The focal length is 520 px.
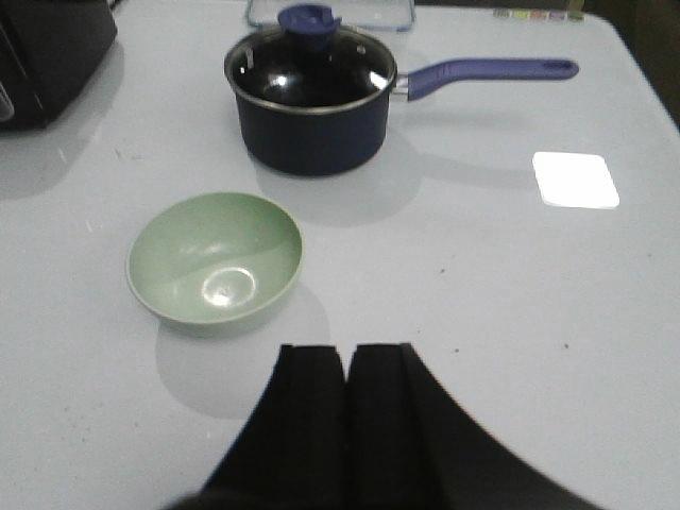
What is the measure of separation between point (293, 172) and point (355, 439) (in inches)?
18.38

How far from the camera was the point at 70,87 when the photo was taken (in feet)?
1.966

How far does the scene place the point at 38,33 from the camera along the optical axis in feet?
1.769

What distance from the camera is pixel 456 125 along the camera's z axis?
23.78 inches

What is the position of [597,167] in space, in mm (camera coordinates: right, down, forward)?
(278, -80, 561)

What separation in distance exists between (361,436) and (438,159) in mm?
504

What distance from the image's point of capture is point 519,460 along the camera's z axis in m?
0.078

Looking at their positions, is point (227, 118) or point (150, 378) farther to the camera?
point (227, 118)

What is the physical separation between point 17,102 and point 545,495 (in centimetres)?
62.1

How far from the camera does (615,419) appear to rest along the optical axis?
382mm

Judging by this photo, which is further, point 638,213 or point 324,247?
point 638,213

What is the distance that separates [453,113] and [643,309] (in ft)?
0.981

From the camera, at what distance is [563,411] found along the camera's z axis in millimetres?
385

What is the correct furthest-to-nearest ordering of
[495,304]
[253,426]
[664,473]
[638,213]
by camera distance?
[638,213], [495,304], [664,473], [253,426]

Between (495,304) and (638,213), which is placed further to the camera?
(638,213)

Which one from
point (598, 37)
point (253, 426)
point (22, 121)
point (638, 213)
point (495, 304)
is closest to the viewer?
point (253, 426)

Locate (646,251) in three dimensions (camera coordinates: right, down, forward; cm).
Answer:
(28.5, 0.8, 48.6)

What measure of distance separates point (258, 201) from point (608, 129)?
0.419 meters

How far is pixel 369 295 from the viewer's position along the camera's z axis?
1.475 ft

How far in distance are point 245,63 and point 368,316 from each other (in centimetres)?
27.8

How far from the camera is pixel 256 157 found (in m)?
0.559

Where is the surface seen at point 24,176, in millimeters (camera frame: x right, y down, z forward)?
(-314, -66, 532)

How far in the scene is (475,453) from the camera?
0.079 meters
